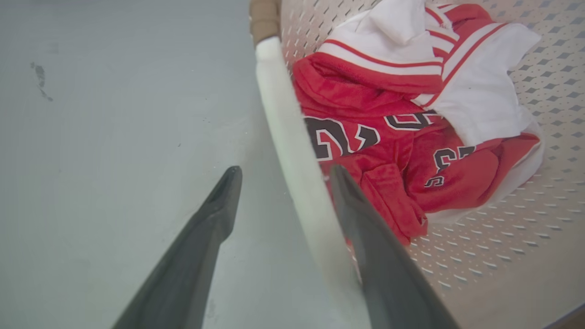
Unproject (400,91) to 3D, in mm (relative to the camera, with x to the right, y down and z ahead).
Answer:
(99, -61, 203)

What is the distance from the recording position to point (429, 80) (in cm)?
19.3

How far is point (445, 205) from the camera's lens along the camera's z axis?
208mm

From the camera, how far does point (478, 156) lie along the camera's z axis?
0.668 ft

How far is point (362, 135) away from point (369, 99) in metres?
0.035

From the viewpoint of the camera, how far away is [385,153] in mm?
227

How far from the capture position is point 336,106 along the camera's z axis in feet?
0.731

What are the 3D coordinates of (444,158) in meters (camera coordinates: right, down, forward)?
(0.140, 0.001, 0.203)

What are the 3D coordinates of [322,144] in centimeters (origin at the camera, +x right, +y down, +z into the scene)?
(3.0, -1.3, 22.4)

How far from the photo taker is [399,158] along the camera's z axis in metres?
0.225

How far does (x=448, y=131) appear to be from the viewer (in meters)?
0.211

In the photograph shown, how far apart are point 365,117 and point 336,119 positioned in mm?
29

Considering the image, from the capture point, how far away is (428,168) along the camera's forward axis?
8.16 inches

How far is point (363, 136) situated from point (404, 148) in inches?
1.69

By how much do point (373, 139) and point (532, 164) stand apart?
0.159m

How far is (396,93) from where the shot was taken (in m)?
0.208
